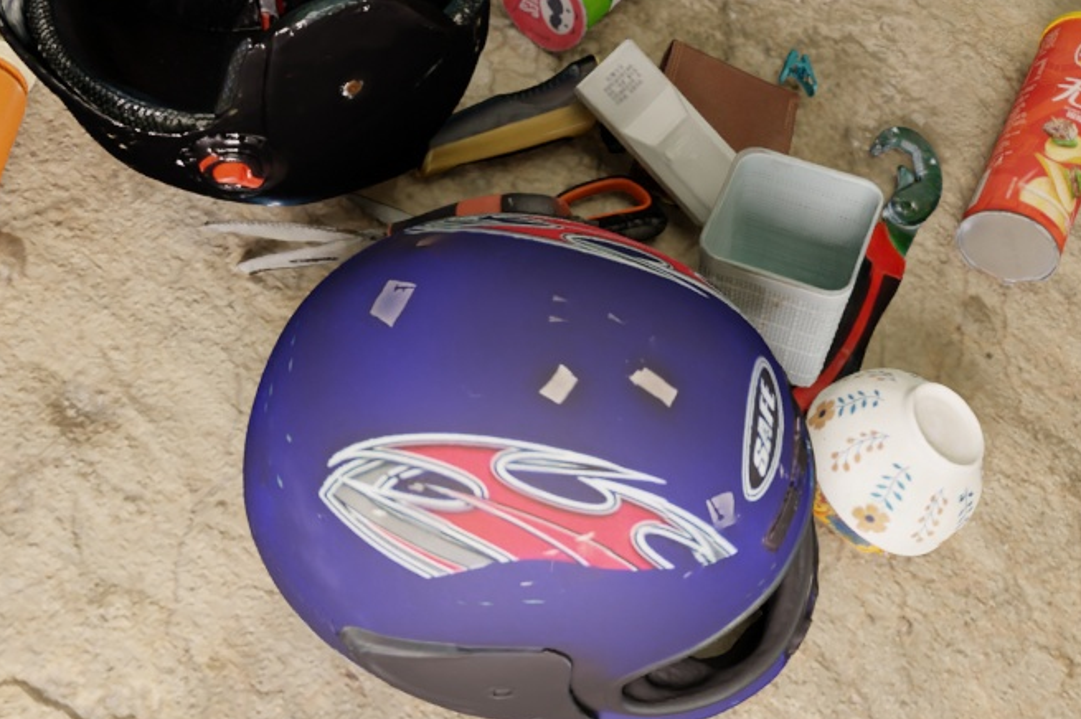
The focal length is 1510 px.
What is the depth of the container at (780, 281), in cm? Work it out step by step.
Opposite edges: (866, 179), (793, 387)
True span across the view ≈ 13.2 cm
Span in the image = √((866 - 793)² + (387 - 179)²) = 220 px
Depth = focal length × true span / span in the image = 1510 × 13.2 / 220 = 90.6 cm
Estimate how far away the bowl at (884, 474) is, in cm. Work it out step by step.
Opposite edges: (895, 368), (896, 556)
True span across the view ≈ 11.0 cm
Span in the image = √((896 - 895)² + (556 - 368)²) = 188 px
Depth = focal length × true span / span in the image = 1510 × 11.0 / 188 = 88.4 cm
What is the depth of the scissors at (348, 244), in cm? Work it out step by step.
Opposite edges: (240, 236), (554, 199)
True span across the view ≈ 17.7 cm
Span in the image = √((554 - 240)² + (236 - 199)²) = 316 px
Depth = focal length × true span / span in the image = 1510 × 17.7 / 316 = 84.6 cm
